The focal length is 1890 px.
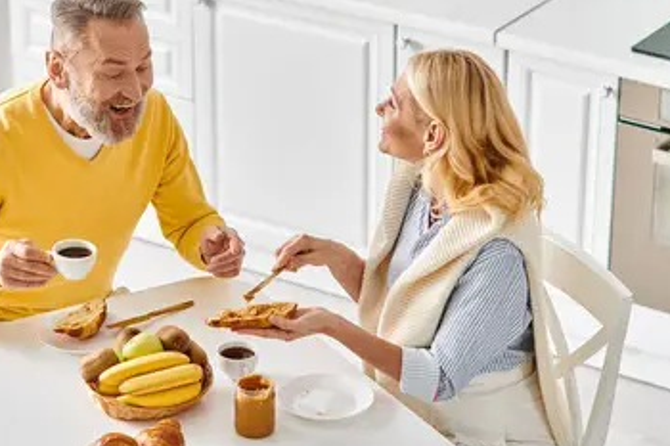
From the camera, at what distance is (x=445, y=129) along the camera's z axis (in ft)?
9.83

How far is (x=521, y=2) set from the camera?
4.34 meters

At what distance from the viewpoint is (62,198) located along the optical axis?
3.26 metres

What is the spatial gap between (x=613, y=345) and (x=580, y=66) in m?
1.22

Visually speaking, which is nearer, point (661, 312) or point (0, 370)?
point (0, 370)

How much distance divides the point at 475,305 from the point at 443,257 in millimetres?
97

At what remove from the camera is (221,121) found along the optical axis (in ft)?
15.5

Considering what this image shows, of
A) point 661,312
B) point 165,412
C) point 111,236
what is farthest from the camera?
point 661,312

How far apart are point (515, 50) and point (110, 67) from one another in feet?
4.29

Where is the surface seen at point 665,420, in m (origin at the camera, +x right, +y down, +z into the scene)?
(0.73, 0.43, 4.22)

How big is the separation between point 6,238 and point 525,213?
0.91 m

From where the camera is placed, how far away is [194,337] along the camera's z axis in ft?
10.1

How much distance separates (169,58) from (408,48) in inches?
27.6

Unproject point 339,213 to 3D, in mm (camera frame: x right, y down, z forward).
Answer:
(12, -23, 4646)

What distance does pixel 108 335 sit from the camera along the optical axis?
307cm

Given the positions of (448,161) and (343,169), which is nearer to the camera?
(448,161)

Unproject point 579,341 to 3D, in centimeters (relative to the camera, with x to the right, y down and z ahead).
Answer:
(57, 28, 449)

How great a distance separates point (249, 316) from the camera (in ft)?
9.78

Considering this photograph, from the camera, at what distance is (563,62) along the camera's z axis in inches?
163

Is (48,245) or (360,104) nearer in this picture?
(48,245)

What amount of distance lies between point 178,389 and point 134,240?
222 cm

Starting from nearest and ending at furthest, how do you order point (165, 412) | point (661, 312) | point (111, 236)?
point (165, 412) < point (111, 236) < point (661, 312)

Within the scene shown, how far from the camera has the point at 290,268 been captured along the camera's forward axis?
10.8 feet
